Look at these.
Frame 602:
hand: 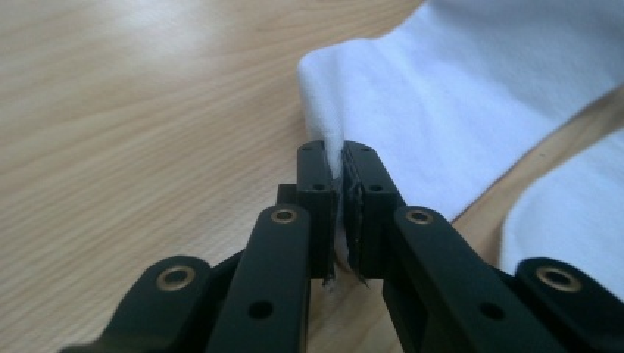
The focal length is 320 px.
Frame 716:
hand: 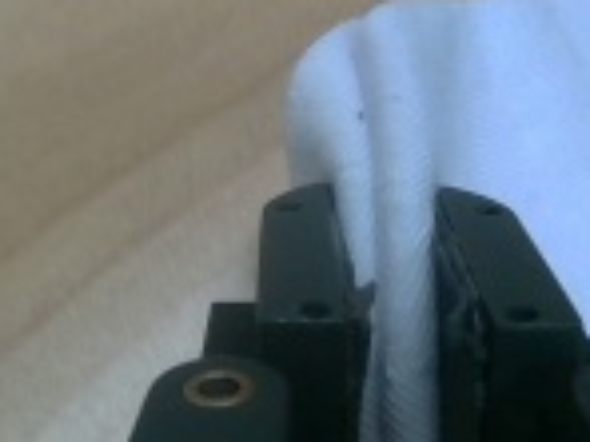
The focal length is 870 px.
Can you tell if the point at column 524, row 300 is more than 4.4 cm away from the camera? yes
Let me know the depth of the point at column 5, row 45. approximately 14.7 cm
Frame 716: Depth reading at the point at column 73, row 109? approximately 14.2 cm
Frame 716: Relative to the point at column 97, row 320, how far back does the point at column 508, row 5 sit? approximately 2.5 cm
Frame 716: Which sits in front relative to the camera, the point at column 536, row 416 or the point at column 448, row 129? the point at column 536, row 416
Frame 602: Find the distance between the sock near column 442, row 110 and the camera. approximately 12.2 cm
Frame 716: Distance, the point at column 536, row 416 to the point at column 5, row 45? approximately 10.9 cm
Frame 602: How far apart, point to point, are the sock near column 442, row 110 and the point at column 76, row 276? approximately 13.7 cm
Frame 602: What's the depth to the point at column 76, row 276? approximately 9.8 cm
